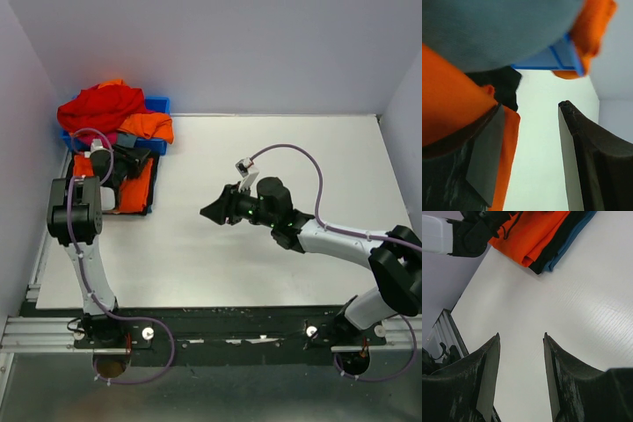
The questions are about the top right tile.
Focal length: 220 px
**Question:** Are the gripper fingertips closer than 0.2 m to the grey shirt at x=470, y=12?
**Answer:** yep

